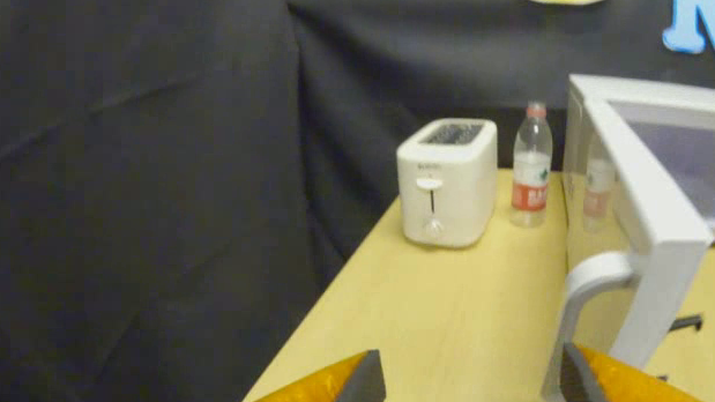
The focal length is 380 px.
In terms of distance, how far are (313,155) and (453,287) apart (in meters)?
0.62

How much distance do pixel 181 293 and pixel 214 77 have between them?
0.51m

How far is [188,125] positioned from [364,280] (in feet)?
1.61

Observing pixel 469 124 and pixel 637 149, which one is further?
pixel 469 124

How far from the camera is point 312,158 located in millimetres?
986

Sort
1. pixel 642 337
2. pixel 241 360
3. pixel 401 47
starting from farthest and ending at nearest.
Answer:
1. pixel 241 360
2. pixel 401 47
3. pixel 642 337

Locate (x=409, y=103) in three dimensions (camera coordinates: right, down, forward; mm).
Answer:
(115, -263, 845)

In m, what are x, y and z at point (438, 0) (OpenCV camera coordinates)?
(0.147, -0.513, 0.706)

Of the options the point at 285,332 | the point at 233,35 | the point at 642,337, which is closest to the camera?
the point at 642,337

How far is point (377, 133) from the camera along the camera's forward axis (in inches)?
35.98

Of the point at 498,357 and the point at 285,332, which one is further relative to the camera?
the point at 285,332

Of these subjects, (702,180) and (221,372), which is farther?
(221,372)

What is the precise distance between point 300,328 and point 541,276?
0.34m

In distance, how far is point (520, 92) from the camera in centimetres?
72.8

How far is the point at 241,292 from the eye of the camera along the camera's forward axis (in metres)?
0.86

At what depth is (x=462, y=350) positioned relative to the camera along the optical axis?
377mm

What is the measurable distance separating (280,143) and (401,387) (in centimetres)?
68.8

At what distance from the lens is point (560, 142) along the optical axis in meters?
0.74

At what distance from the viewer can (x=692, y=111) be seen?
1.110 feet

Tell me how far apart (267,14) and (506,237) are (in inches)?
29.41

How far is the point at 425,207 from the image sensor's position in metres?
0.55

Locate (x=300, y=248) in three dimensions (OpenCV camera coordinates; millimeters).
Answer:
(-159, 145, 994)

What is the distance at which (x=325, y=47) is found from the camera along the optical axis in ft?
2.76
